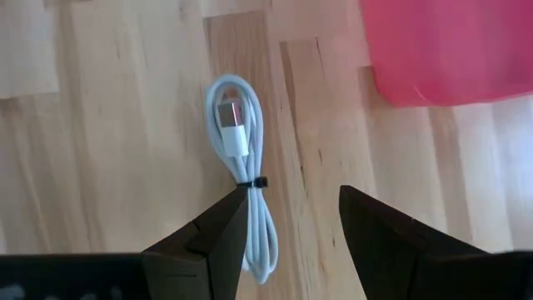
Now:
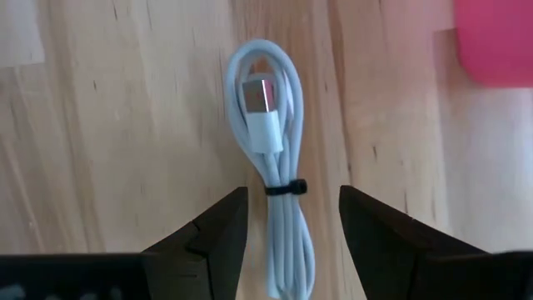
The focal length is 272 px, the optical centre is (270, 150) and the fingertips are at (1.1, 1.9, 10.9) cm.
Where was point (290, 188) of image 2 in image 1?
[255, 183]
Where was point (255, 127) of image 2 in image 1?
[227, 137]
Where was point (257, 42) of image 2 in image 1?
[228, 76]
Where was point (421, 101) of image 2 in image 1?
[352, 117]
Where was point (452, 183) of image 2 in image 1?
[380, 178]
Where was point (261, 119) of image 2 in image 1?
[232, 132]
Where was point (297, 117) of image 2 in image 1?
[259, 129]
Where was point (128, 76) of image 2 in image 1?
[127, 102]
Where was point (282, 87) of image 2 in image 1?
[247, 107]
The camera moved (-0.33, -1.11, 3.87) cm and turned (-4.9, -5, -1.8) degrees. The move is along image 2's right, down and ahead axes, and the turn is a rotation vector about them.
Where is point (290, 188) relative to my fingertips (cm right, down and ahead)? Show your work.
Match in image 1: (255, 183)
Lens distortion: small
Corrected for the turn = (255, 183) rotated by (4.9, 5, 1.8) degrees = (278, 159)
Shift in y = 159 - 188 = -29 px
Pixels from centre = 159 - 150 = 9 px
Depth = (focal length * move down - pixels from centre * move ahead) / shift = (272 * (-1.11) - 9 * 3.87) / (-29) = (-301.92 - 34.83) / (-29) = -336.75 / (-29) = 11.6 cm
Right of the camera = (x - centre x) * depth / focal length = (290 - 270) * 11.6 / 272 = 0.9 cm
Down from the camera = (y - centre y) * depth / focal length = (188 - 150) * 11.6 / 272 = 1.6 cm
Offset = (right, down, depth) - fingertips = (0.9, 1.6, 11.6) - (1.1, 1.9, 10.9) = (-0.2, -0.3, 0.7) cm
Between the fingers? maybe
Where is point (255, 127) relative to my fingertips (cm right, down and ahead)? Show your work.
Match in image 1: (227, 137)
Lens distortion: small
Corrected for the turn = (227, 137) rotated by (4.9, 5, 1.8) degrees = (252, 113)
Shift in y = 113 - 127 = -14 px
Pixels from centre = 113 - 150 = -37 px
Depth = (focal length * move down - pixels from centre * move ahead) / shift = (272 * (-1.11) - (-37) * 3.87) / (-14) = (-301.92 - (-143.19)) / (-14) = -158.73 / (-14) = 11.3 cm
Right of the camera = (x - centre x) * depth / focal length = (255 - 270) * 11.3 / 272 = -0.6 cm
Down from the camera = (y - centre y) * depth / focal length = (127 - 150) * 11.3 / 272 = -1.0 cm
Offset = (right, down, depth) - fingertips = (-0.6, -1.0, 11.3) - (1.1, 1.9, 10.9) = (-1.7, -2.9, 0.4) cm
Between the fingers? no
